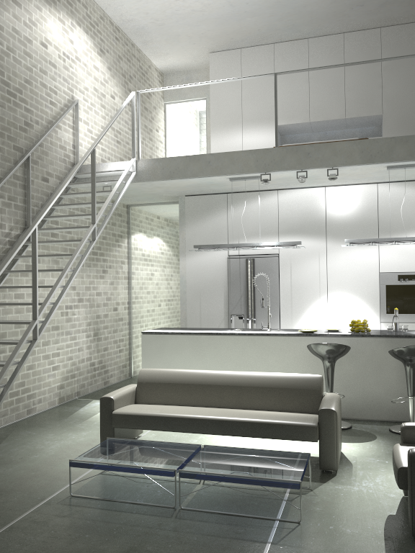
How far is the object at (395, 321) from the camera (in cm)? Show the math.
Opposite edges: (394, 307), (395, 332)
Actual size ≈ 29.6 cm
Size in the image = √((395 - 394)² + (332 - 307)²) = 25 px
Focal length ≈ 640 px
Depth = focal length · actual size / size in the image = 640 · 29.6 / 25 = 757.8 cm
